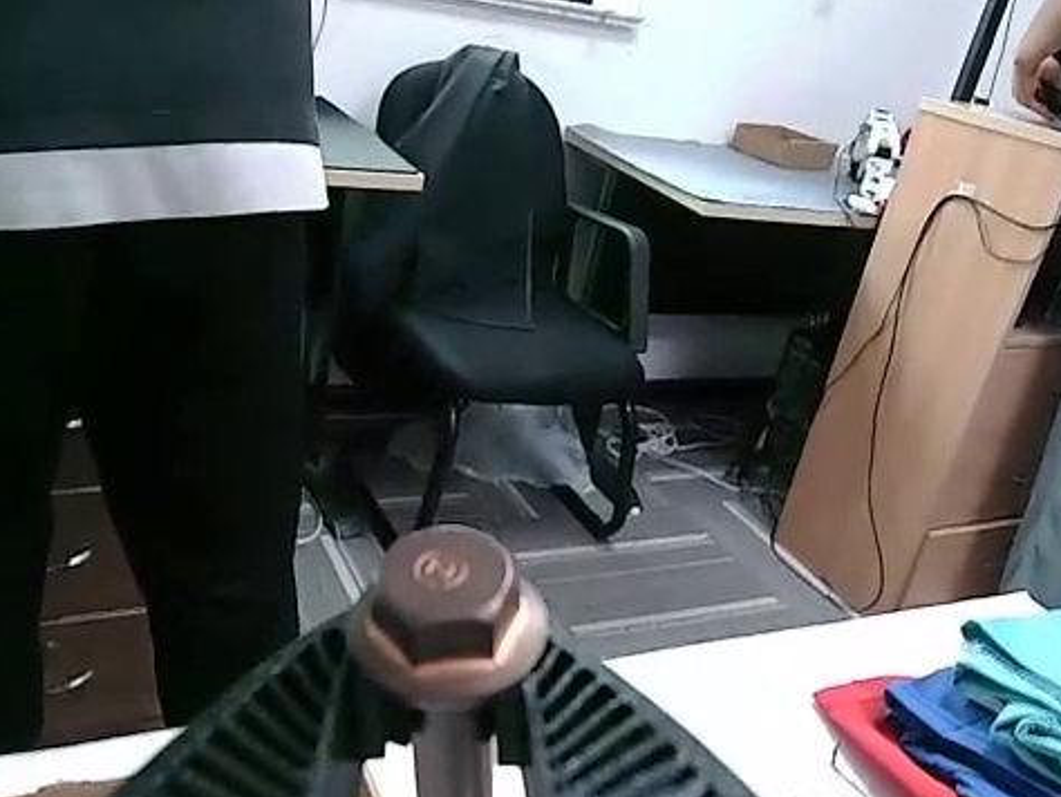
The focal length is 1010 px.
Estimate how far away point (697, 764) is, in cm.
9.9
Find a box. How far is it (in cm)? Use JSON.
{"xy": [773, 144], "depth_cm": 208.0}
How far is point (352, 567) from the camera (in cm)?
170.7
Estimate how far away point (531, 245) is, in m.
1.89
